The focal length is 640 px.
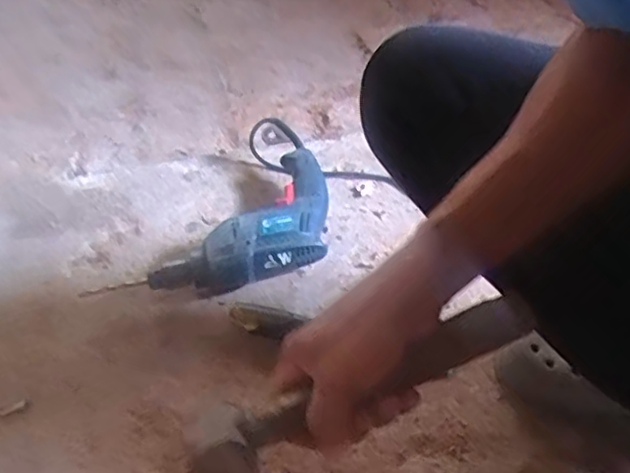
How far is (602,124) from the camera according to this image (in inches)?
14.66

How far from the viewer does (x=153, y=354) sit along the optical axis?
2.298 feet

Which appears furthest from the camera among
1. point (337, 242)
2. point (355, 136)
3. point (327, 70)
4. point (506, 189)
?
point (327, 70)

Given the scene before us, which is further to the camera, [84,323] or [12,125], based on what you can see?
[12,125]

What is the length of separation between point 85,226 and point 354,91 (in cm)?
55.9

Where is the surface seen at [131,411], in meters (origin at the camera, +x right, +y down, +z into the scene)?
(-0.186, 0.178, 0.654)

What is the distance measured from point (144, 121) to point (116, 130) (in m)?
0.051

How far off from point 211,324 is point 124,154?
436 mm

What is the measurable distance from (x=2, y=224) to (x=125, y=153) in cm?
24.3

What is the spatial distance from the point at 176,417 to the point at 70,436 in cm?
10.5

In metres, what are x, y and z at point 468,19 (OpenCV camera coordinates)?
(0.318, -0.450, 1.343)

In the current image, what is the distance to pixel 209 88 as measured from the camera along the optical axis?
1194 mm

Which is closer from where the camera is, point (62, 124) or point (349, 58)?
point (62, 124)

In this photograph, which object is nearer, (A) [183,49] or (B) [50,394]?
(B) [50,394]

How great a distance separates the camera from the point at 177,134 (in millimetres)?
1090

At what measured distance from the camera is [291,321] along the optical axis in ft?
2.336

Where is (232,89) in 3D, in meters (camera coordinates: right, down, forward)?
(-0.152, -0.271, 1.190)

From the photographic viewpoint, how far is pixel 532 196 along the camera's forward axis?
38.8 cm

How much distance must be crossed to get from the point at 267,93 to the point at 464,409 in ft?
2.355

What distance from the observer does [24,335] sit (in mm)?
735

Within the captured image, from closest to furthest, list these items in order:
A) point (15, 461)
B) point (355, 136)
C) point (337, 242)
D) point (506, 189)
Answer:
point (506, 189) → point (15, 461) → point (337, 242) → point (355, 136)

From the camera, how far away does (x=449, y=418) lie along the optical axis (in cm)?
64.2

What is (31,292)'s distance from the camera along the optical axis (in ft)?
2.586
